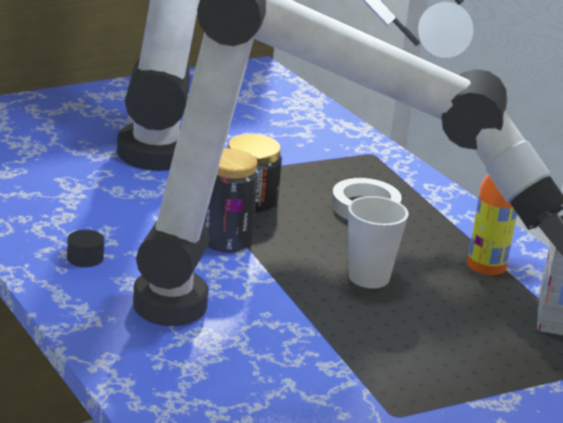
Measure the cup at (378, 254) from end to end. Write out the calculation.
Physical size ~ 12.7 cm
Edge pixels: (378, 196), (378, 286)
Size in the image = 286 - 196 = 90 px
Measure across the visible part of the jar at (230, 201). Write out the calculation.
Physical size ~ 14.9 cm
Edge pixels: (226, 252), (235, 149)
Size in the image = sqrt((235 - 226)**2 + (252 - 149)**2) = 103 px
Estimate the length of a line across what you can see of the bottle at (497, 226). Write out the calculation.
Physical size ~ 5.6 cm
Edge pixels: (474, 222), (513, 229)
Size in the image = sqrt((513 - 474)**2 + (229 - 222)**2) = 40 px
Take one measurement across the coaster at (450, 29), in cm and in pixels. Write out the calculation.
Physical size ~ 8.6 cm
Edge pixels: (418, 29), (472, 29)
Size in the image = 472 - 418 = 54 px
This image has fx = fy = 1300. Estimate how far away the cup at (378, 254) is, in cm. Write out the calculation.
Distance from the camera = focal length * physical size / size in the image = 1300 * 12.7 / 90 = 183.4 cm
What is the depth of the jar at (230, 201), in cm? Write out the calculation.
Distance from the camera = focal length * physical size / size in the image = 1300 * 14.9 / 103 = 188.1 cm
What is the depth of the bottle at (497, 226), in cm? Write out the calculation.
Distance from the camera = focal length * physical size / size in the image = 1300 * 5.6 / 40 = 182.0 cm
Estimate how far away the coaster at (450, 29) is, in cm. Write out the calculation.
Distance from the camera = focal length * physical size / size in the image = 1300 * 8.6 / 54 = 207.0 cm
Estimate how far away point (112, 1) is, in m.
2.332
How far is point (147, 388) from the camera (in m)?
1.573
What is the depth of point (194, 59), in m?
2.484
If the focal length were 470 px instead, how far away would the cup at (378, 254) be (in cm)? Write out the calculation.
Distance from the camera = focal length * physical size / size in the image = 470 * 12.7 / 90 = 66.3 cm
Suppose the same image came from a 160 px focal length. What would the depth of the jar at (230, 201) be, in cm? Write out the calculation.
Distance from the camera = focal length * physical size / size in the image = 160 * 14.9 / 103 = 23.1 cm
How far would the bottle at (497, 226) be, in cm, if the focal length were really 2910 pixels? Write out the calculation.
Distance from the camera = focal length * physical size / size in the image = 2910 * 5.6 / 40 = 407.4 cm
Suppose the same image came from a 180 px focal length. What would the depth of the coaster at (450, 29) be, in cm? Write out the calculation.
Distance from the camera = focal length * physical size / size in the image = 180 * 8.6 / 54 = 28.7 cm
